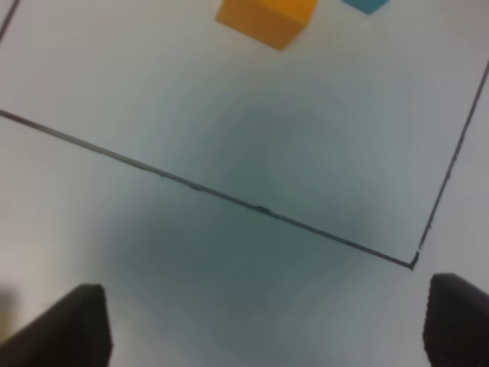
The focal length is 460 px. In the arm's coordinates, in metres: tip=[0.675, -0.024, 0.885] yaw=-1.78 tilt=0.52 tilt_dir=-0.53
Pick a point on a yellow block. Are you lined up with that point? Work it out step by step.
Yellow block: at (273, 22)
Where the gripper would land: (202, 265)
Offset right in the picture ≈ 0.029 m
Offset up in the picture ≈ 0.115 m
Picture right, in the arm's axes = (cos(yaw), sin(yaw)) = (cos(-1.78), sin(-1.78)) = (-0.208, -0.978)
Picture up, in the arm's axes = (-sin(yaw), cos(yaw)) = (0.978, -0.208)
Move = offset right × picture right + offset up × picture up = 0.029 × (-0.208, -0.978) + 0.115 × (0.978, -0.208) = (0.106, -0.052) m
Target = tip + move = (0.675, -0.024) + (0.106, -0.052) = (0.781, -0.076) m
Length of the move = √(0.106² + (-0.052)²) = 0.118 m
Lined up (within 0.02 m)? 0.118 ≥ 0.02, so no
